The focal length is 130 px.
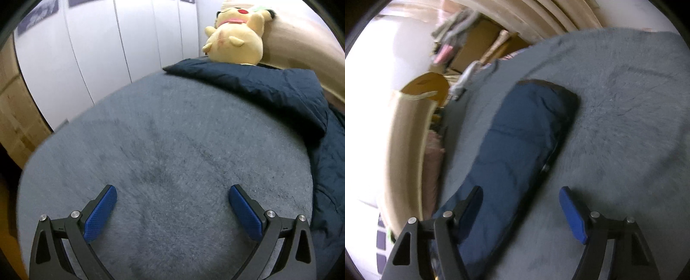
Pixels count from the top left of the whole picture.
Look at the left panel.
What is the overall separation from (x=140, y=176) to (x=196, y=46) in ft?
5.924

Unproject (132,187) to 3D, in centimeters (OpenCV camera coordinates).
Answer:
(-4.0, 3.8, 12.2)

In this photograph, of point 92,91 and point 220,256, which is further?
point 92,91

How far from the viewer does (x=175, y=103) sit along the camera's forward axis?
0.210 m

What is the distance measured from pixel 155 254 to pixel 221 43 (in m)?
0.469

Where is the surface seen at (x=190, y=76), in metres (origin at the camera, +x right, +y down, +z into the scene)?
(0.044, -0.173, 0.284)

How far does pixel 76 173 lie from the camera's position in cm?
14.1

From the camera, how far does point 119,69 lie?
833mm

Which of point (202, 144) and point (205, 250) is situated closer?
point (205, 250)

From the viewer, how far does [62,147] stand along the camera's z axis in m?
0.182

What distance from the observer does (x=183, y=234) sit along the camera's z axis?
88mm

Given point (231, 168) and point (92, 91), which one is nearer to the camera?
point (231, 168)

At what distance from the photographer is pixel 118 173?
5.32 inches

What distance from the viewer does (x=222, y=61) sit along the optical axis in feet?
1.061

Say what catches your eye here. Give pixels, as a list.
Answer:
- yellow plush toy [234, 40]
- beige pillow [302, 43]

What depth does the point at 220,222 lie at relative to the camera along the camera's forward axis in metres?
0.090

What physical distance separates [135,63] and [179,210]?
1145mm

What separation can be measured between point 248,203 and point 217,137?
0.088m
